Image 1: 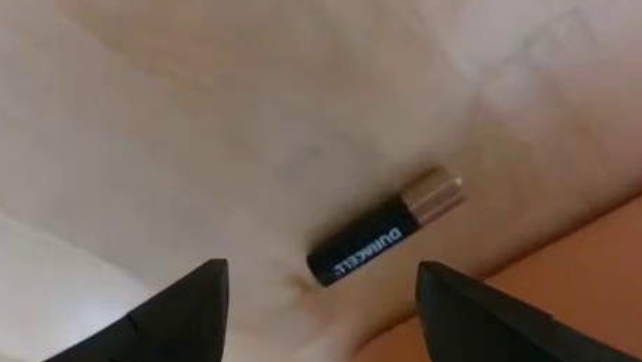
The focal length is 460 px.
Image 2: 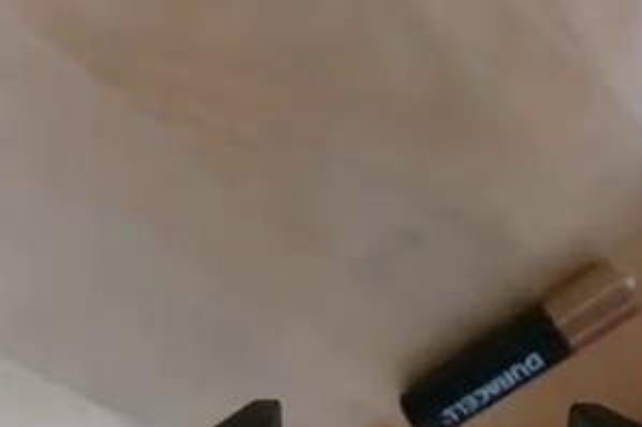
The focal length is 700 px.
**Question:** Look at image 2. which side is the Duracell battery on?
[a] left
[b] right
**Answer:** b

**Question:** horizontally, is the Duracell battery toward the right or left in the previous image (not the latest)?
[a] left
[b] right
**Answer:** b

